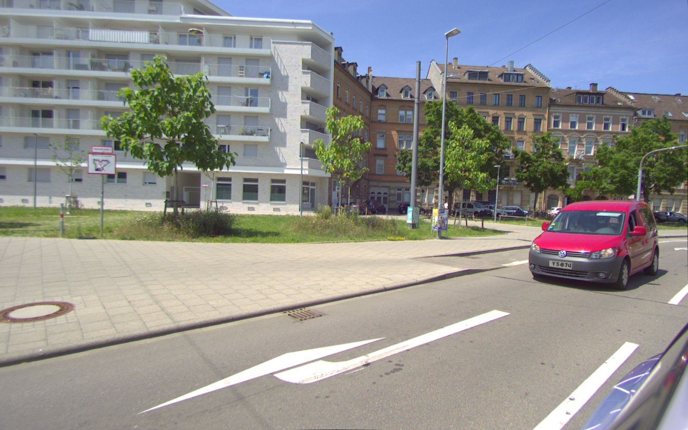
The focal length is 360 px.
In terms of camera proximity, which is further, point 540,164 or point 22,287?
point 540,164

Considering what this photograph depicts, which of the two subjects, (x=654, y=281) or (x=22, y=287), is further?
(x=654, y=281)

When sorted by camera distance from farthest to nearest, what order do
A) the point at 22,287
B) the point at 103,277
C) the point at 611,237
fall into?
the point at 611,237, the point at 103,277, the point at 22,287

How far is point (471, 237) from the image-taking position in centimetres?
1620

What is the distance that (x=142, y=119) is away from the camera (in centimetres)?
1145

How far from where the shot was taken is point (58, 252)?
780cm

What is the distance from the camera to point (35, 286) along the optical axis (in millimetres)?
5299

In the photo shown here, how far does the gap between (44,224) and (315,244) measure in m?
10.8

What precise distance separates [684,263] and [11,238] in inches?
754

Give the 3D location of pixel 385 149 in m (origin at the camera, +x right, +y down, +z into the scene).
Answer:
(6.57, -8.47, 51.22)

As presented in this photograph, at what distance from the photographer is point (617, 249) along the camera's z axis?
707 centimetres

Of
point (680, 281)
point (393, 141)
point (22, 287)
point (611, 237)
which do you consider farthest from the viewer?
point (393, 141)

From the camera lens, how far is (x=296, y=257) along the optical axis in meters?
8.87

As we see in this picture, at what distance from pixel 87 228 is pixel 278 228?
7081 millimetres

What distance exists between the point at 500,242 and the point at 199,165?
39.8ft

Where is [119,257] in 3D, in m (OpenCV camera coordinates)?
(-4.74, 0.97, 7.68)

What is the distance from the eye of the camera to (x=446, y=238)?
1525 centimetres

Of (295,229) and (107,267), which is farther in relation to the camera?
(295,229)

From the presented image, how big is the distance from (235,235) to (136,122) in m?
4.69

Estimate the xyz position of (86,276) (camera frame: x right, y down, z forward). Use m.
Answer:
(-4.27, 1.07, 6.00)

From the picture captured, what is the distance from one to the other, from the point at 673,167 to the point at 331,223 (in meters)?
37.9

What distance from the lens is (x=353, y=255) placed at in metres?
9.59

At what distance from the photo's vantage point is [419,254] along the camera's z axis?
10.8 meters
